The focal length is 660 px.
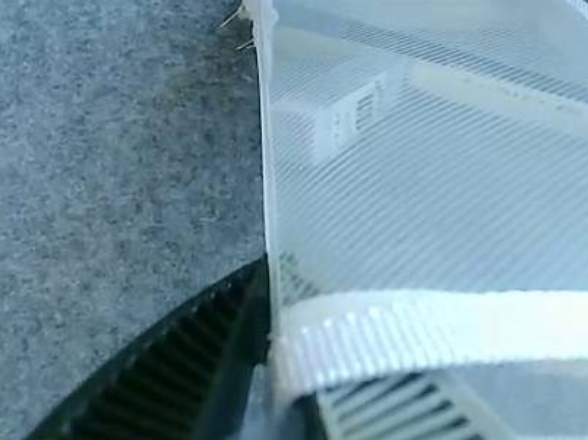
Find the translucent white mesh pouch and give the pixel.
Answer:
[468, 184]

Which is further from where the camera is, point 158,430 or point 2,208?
point 2,208

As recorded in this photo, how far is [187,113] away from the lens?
0.890 feet

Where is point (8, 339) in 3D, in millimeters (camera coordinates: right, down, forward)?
(-110, 46, 257)

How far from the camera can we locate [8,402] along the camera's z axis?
10.07 inches

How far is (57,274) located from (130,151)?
0.184 ft

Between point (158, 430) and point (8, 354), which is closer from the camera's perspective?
point (158, 430)

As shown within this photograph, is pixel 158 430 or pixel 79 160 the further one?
pixel 79 160

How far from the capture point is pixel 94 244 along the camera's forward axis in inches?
10.33

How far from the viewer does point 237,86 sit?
0.900 ft

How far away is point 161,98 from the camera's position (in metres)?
0.271

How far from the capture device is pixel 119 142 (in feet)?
0.877

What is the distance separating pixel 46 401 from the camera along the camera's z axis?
0.257m

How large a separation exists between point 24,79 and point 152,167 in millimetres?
63

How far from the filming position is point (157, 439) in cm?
8.8

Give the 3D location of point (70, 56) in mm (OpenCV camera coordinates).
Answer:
(-92, -67, 269)

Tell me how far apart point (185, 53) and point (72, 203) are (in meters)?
0.077
